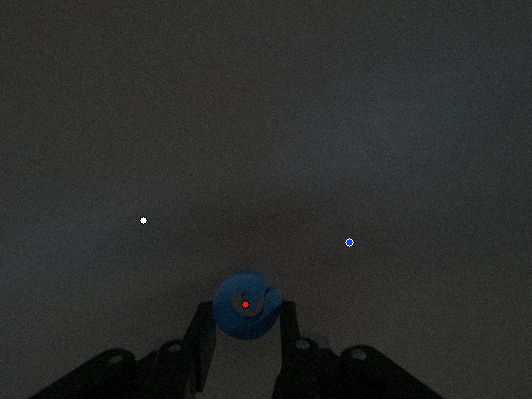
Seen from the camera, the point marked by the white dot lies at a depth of 23.3 cm.
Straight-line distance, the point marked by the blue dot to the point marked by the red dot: 9.7 cm.
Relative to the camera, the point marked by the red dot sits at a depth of 15.2 cm.
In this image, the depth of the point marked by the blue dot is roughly 22.0 cm.
